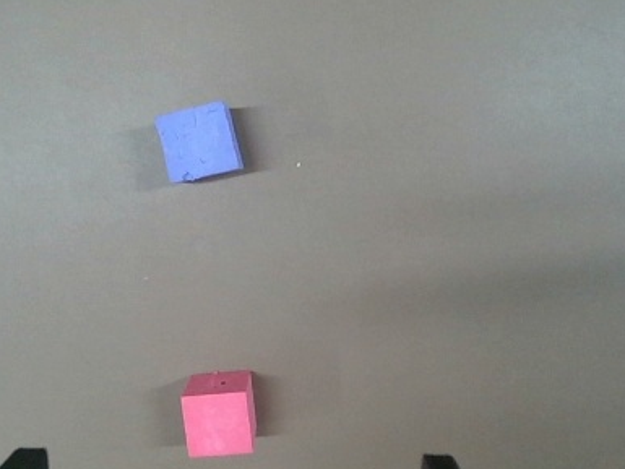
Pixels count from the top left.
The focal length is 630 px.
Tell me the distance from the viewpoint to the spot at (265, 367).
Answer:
619mm
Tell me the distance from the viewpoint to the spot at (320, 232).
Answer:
607mm
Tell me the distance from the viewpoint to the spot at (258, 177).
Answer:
600mm
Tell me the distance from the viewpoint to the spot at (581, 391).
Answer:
632mm
